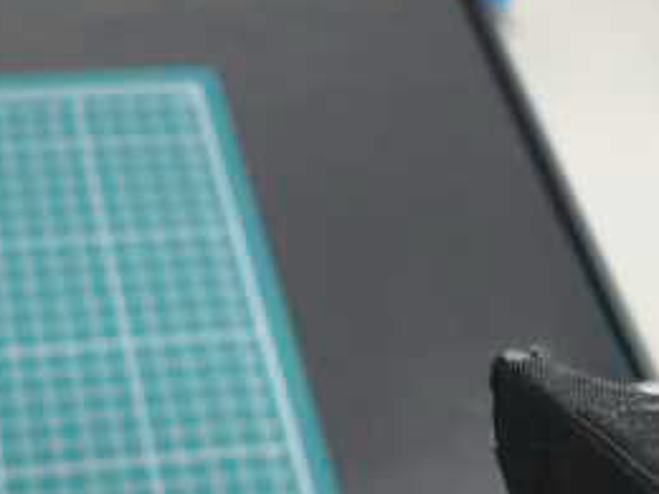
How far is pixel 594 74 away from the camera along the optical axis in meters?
2.042

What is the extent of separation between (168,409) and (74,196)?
10.3 cm

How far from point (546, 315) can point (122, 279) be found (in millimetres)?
158

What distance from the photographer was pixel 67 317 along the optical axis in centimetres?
56.1

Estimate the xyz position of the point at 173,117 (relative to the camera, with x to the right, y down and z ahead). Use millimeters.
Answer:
(-62, -51, 640)

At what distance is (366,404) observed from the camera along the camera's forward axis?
56.1 cm

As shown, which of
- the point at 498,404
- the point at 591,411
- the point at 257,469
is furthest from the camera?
the point at 257,469

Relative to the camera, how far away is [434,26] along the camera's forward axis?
2.333ft

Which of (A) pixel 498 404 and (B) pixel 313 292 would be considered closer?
(A) pixel 498 404

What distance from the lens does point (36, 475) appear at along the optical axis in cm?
51.4

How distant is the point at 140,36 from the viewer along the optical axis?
2.200 ft

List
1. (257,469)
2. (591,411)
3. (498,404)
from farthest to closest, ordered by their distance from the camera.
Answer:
1. (257,469)
2. (498,404)
3. (591,411)

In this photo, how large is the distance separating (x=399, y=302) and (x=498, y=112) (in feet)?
0.402

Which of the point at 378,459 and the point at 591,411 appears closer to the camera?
the point at 591,411

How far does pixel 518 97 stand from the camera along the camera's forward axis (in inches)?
27.27

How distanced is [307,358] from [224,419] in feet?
0.141

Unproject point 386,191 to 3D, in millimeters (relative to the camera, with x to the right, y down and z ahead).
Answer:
(22, -22, 636)

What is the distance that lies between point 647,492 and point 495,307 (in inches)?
18.99

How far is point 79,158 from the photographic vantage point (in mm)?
615

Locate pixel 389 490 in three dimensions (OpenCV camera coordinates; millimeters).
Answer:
(20, 81, 538)

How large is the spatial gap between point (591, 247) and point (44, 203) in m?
0.211

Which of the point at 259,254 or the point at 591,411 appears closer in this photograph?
the point at 591,411

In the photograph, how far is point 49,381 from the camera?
541 mm
